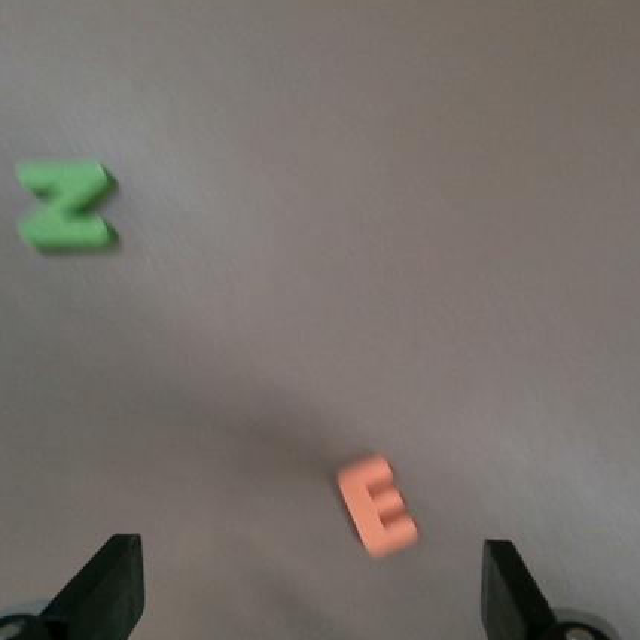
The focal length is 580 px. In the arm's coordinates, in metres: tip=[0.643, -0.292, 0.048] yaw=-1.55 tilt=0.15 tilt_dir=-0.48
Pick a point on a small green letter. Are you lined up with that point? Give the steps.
Small green letter: at (69, 186)
Where the gripper would land: (312, 521)
Error right in the image ~ -0.086 m
Error up in the image ~ 0.125 m
Image right, in the arm's axes = (cos(yaw), sin(yaw)) = (cos(-1.55), sin(-1.55)) = (0.021, -1.000)
Image up, in the arm's axes = (-sin(yaw), cos(yaw)) = (1.000, 0.021)
Move = error right * image right + error up * image up = -0.086 * (0.021, -1.000) + 0.125 * (1.000, 0.021) = (0.123, 0.089) m
New position = tip + move = (0.643, -0.292) + (0.123, 0.089) = (0.766, -0.203) m
Length of the move = sqrt(0.123**2 + 0.089**2) = 0.152 m
Lined up (within 0.02 m)? 0.152 >= 0.02, so no
